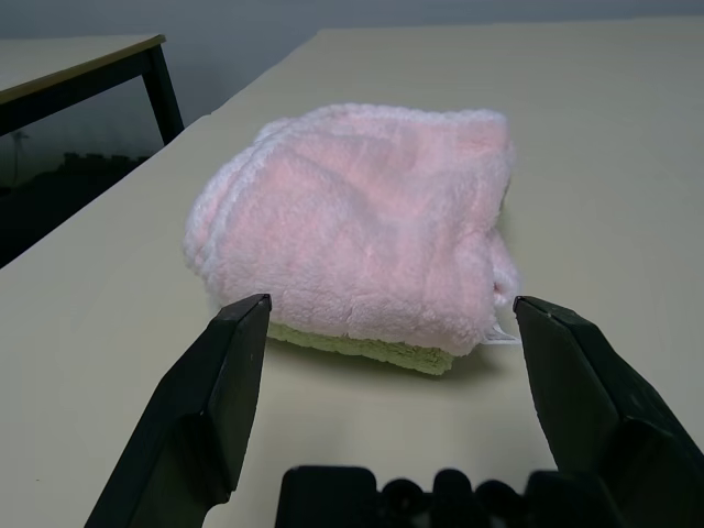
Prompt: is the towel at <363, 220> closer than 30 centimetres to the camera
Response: Yes.

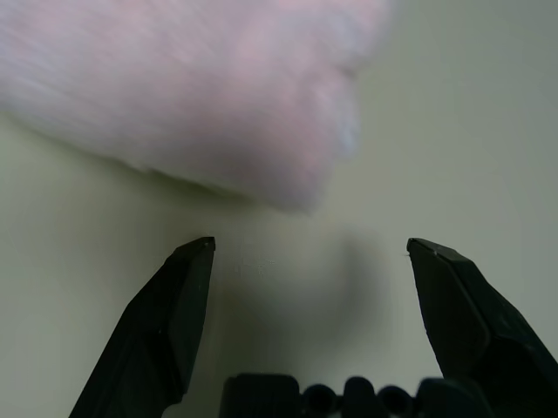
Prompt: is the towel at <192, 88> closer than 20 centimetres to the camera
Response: Yes.

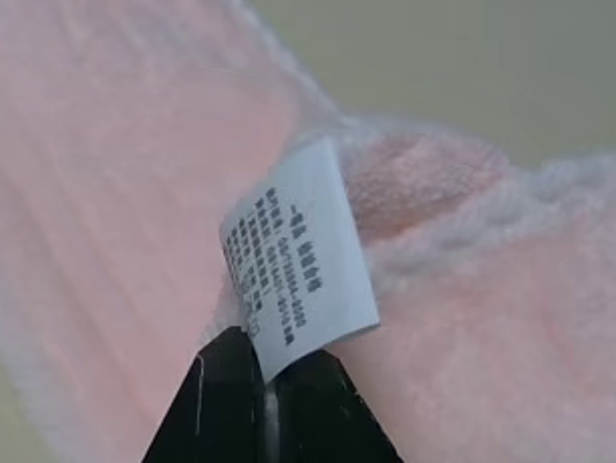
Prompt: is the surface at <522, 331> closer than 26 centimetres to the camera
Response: Yes.

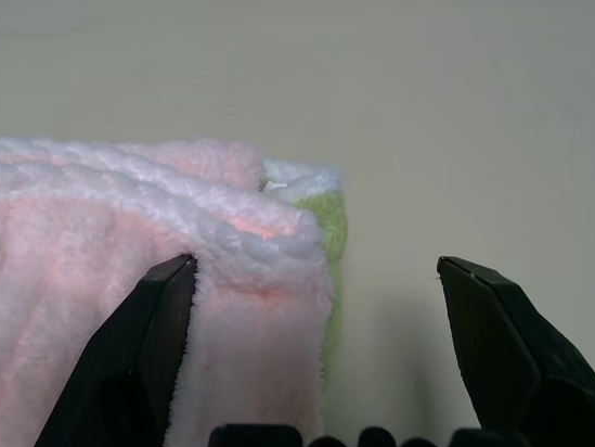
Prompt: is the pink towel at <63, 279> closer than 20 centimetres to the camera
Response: Yes.

